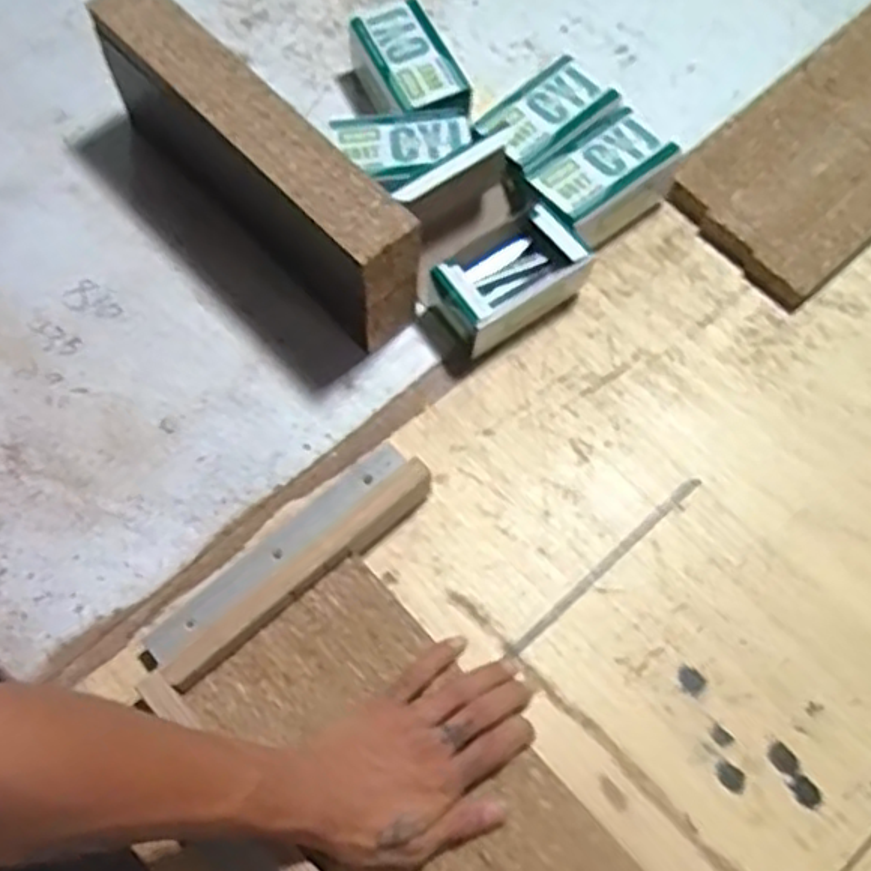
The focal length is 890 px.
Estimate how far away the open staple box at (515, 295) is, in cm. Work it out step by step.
Opposite edges: (442, 322), (575, 237)
Physical size ~ 12.1 cm
Apparent size = sqrt((575 - 442)**2 + (322 - 237)**2) = 158 px
Distance from the camera = focal length * physical size / apparent size = 890 * 12.1 / 158 = 68.2 cm
